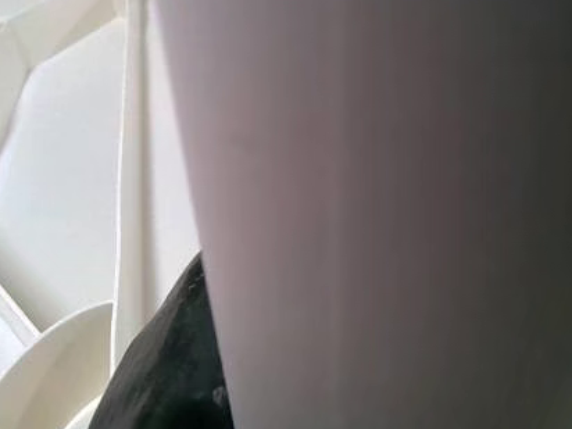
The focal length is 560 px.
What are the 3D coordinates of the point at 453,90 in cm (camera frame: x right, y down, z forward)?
(1.4, -1.0, 4.5)

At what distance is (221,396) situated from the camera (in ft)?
0.212

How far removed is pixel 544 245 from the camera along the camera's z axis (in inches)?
1.98

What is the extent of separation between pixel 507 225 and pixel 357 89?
18mm

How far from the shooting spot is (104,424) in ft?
0.211

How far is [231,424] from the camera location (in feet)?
0.214

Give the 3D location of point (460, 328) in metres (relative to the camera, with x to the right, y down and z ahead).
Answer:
(0.018, 0.011, 0.056)

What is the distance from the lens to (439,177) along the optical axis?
0.160 feet

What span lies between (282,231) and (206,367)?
0.020 metres

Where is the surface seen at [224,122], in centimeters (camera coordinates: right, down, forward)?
(-0.6, -0.9, 5.7)

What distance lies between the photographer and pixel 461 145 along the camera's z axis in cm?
4.7

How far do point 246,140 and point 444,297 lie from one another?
0.082ft

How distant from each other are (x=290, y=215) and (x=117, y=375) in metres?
0.032

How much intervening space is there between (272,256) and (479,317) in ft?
0.071

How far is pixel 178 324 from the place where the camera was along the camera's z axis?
69 mm

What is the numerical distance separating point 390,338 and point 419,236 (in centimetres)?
1.3

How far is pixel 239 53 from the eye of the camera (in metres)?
0.052

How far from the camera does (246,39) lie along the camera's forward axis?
0.051 metres
